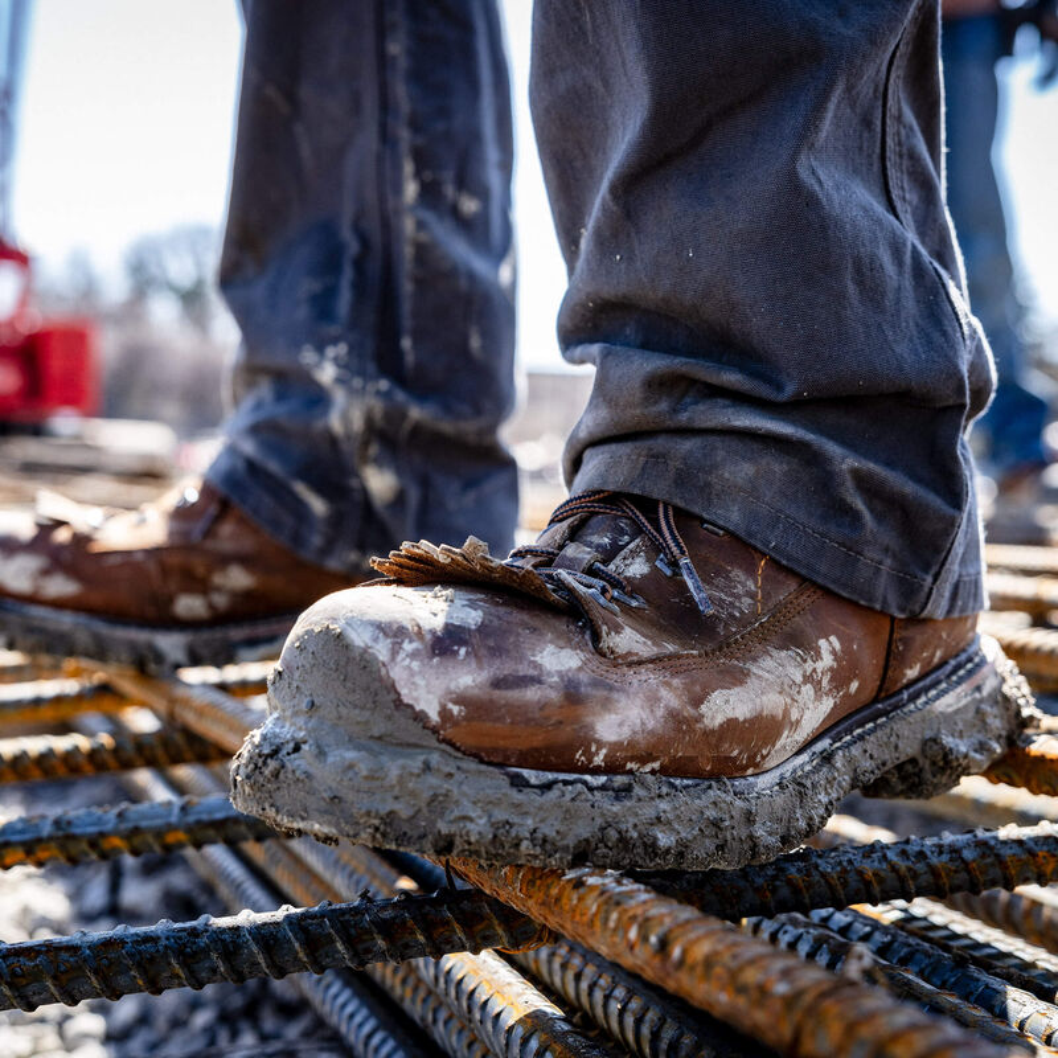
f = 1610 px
Prompt: I'd like the distance from the camera to the boot laces at (605, 574).
Response: 622 millimeters.

Prompt: Give me the direct distance from the rust-colored rebar at (880, 972) to the boot laces at (605, 574).
Response: 183 millimeters.

Prompt: What is the depth value of the boot sole at (597, 813)?
Response: 572 millimeters.

Prompt: Depth estimate for the rust-colored rebar at (880, 972), please.
Response: 611 millimeters.

Prompt: At what distance from the camera does the spot at pixel (720, 705) appear?
Response: 601 millimeters.

Prompt: How far is the brown leather work boot at (610, 698) from where the picture was taken?
Response: 583 millimeters.

Prompt: Give me the depth of the spot at pixel (993, 856).
Response: 645 millimeters.

Prompt: Say how far the boot sole at (597, 813) is from the spot at pixel (923, 866).
Response: 150 millimeters.

